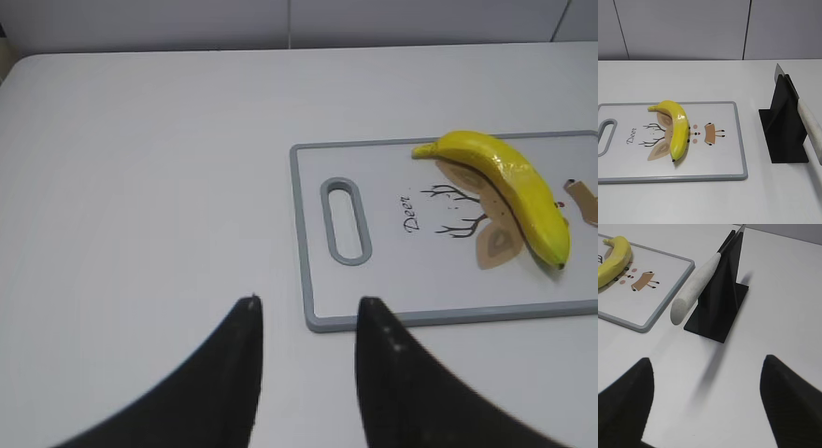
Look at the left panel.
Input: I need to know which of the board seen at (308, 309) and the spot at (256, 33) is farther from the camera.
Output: The spot at (256, 33)
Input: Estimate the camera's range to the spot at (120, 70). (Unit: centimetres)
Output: Approximately 63.9 cm
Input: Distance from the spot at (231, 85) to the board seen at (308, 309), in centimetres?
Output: Approximately 35.4 cm
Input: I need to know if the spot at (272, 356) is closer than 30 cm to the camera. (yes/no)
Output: No
